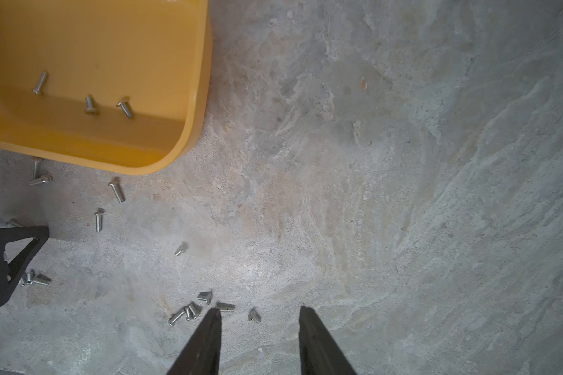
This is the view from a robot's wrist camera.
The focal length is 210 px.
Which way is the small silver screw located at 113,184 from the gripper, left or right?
left
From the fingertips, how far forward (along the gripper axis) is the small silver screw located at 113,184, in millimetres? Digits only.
150
